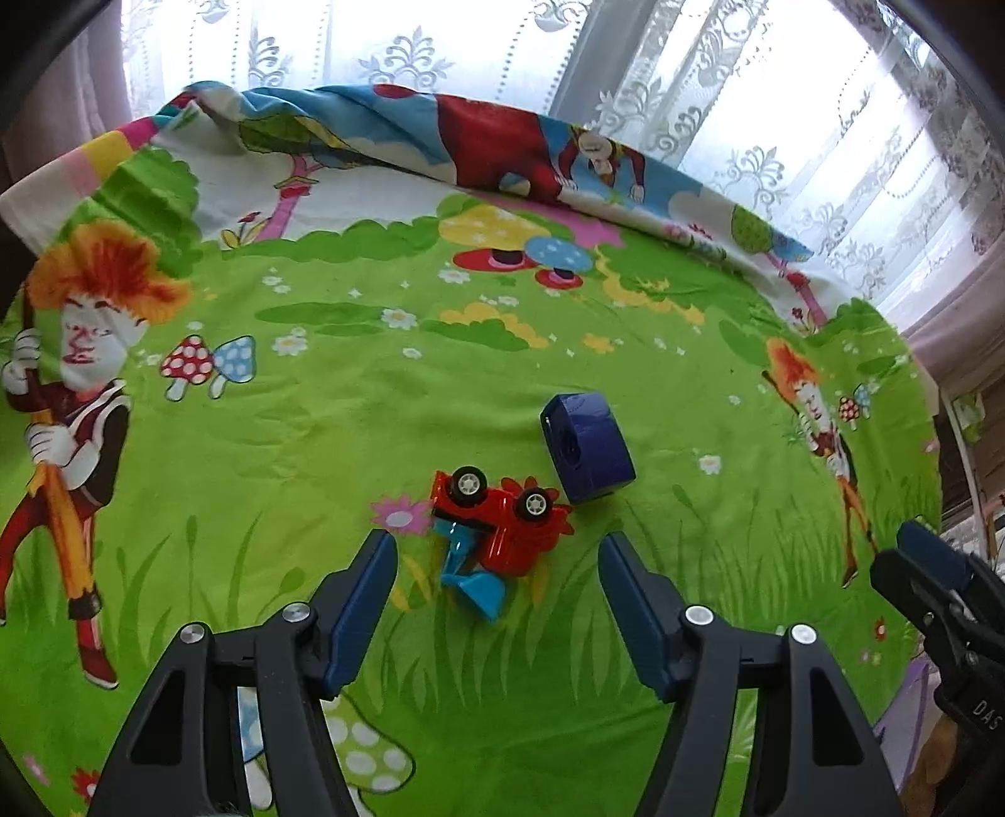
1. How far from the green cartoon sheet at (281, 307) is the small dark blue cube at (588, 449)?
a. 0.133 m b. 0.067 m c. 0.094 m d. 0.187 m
d
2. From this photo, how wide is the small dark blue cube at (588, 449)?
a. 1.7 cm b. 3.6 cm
b
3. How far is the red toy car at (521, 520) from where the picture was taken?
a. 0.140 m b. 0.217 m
a
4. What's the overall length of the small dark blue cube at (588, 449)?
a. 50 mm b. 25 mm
a
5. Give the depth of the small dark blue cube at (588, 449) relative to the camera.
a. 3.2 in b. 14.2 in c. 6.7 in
c
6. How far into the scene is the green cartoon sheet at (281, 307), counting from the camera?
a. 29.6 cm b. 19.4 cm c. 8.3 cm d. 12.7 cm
b
